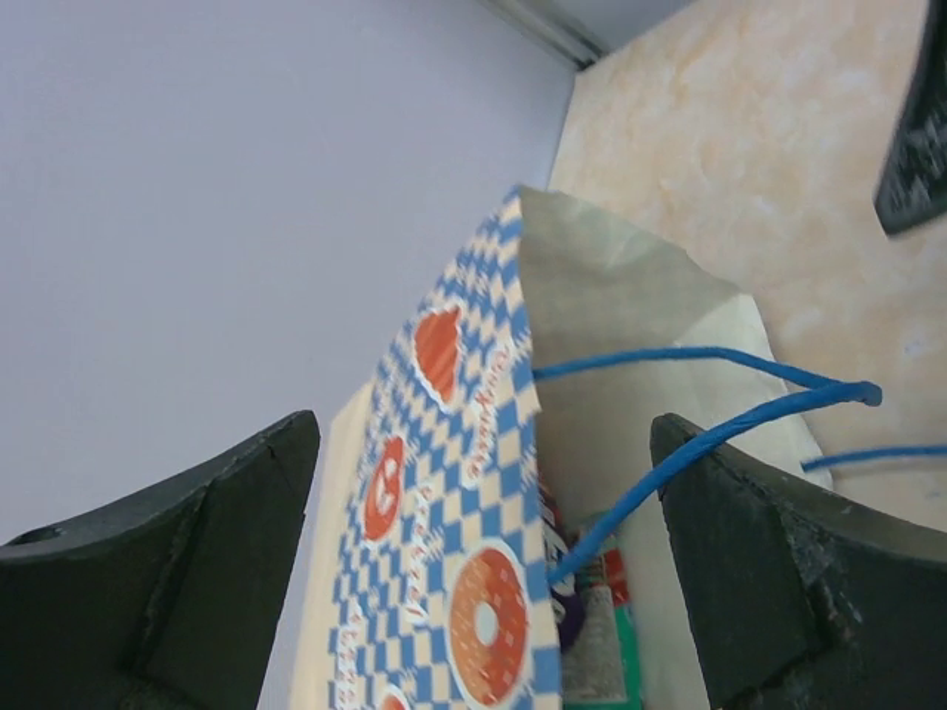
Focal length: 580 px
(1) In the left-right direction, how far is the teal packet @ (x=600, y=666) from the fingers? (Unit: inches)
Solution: Right: 3 in.
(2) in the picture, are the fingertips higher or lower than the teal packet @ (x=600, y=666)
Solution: Higher.
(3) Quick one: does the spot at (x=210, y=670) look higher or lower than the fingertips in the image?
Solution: Lower.
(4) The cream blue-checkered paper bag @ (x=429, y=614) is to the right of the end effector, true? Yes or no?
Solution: No.
